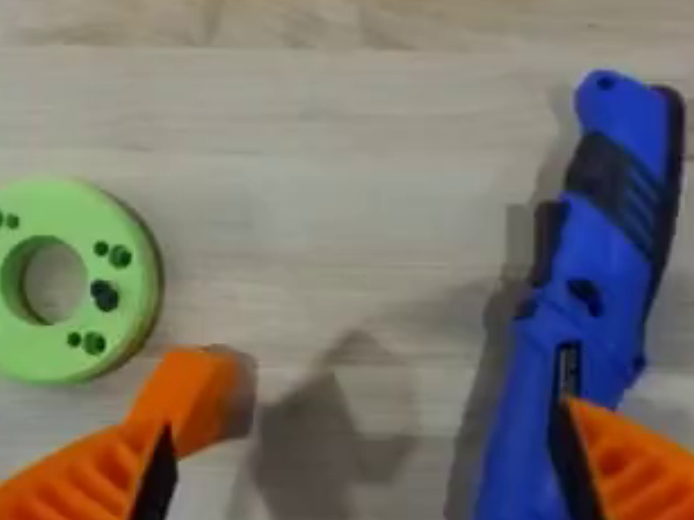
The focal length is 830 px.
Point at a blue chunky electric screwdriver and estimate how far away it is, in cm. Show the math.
Pixel: (609, 224)
Endpoints: (509, 339), (639, 369)
Apparent size = √((639 - 509)² + (369 - 339)²) = 133 px
Actual size ≈ 5.3 cm
Distance = focal length · actual size / apparent size = 830 · 5.3 / 133 = 33.1 cm
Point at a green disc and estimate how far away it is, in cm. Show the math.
Pixel: (46, 209)
Endpoints: (51, 179), (51, 380)
Apparent size = 380 - 179 = 201 px
Actual size ≈ 8.5 cm
Distance = focal length · actual size / apparent size = 830 · 8.5 / 201 = 35.1 cm
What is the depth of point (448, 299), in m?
0.362
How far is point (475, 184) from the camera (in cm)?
36.1
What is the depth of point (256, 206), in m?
0.365
